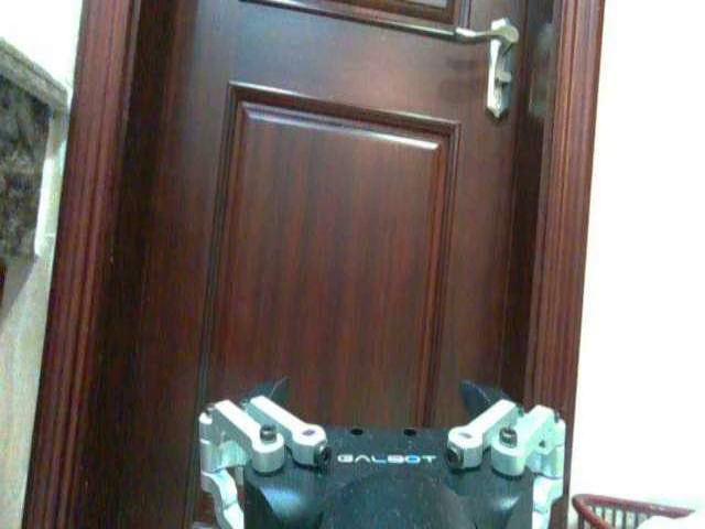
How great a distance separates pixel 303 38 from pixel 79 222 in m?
0.442

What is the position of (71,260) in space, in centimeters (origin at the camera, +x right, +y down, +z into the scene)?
(-42.7, -0.9, 52.4)

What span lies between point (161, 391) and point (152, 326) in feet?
0.292

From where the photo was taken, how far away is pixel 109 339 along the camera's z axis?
22.10 inches

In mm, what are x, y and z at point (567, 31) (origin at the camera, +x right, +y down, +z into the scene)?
(346, -295, 591)

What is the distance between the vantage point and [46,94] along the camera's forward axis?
494 millimetres

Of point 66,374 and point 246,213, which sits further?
point 246,213

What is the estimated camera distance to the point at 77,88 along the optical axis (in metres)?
0.535

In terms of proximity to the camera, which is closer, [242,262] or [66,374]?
[66,374]

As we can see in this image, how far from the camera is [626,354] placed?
587 mm

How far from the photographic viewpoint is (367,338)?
2.190 feet

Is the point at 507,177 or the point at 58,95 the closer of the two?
the point at 58,95

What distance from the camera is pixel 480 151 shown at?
27.14 inches

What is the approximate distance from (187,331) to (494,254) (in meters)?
0.579

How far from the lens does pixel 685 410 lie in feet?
1.922

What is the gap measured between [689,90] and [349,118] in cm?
58.6

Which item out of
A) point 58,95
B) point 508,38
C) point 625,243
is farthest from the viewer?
point 508,38

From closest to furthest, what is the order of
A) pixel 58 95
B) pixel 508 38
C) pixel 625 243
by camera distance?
pixel 58 95
pixel 625 243
pixel 508 38

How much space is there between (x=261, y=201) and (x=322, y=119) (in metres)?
0.162

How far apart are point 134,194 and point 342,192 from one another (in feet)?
1.157

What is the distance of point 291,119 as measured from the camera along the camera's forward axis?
671 millimetres

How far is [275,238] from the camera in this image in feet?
2.170

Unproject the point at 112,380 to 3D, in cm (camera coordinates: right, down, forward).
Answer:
(-40.2, 13.7, 57.7)
